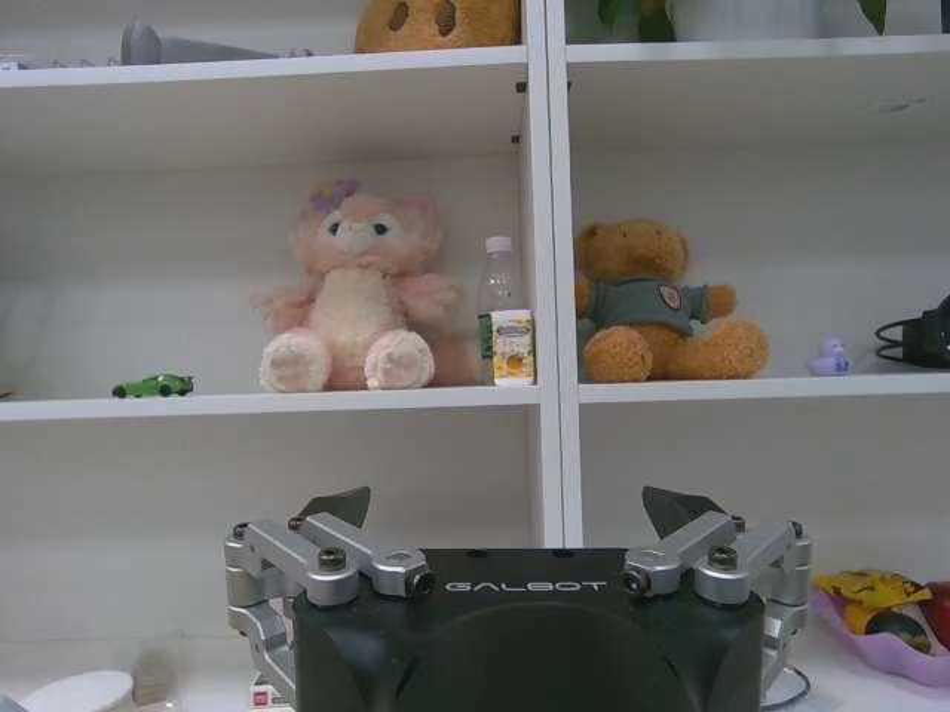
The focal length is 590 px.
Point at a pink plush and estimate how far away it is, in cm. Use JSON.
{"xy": [351, 327], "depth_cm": 67.4}
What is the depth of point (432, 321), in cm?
71.1
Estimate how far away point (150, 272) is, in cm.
82.9
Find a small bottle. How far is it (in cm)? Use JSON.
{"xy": [506, 327], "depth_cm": 61.6}
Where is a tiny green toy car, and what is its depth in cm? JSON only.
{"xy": [166, 384], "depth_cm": 62.7}
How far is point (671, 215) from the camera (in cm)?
82.2
